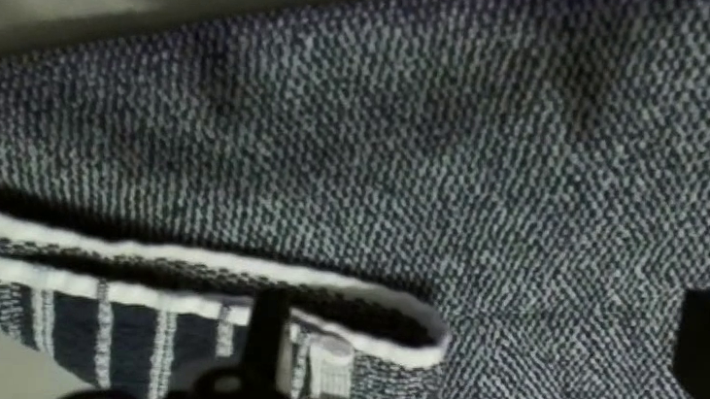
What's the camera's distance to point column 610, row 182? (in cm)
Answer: Depth: 21.0 cm.
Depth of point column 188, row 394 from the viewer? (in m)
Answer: 0.113 m or so.
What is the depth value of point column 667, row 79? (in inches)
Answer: Looks like 7.7 in.
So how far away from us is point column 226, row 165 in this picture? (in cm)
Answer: Its depth is about 21.2 cm.
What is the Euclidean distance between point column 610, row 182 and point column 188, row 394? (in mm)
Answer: I get 146 mm.
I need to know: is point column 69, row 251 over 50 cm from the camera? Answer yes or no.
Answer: No.
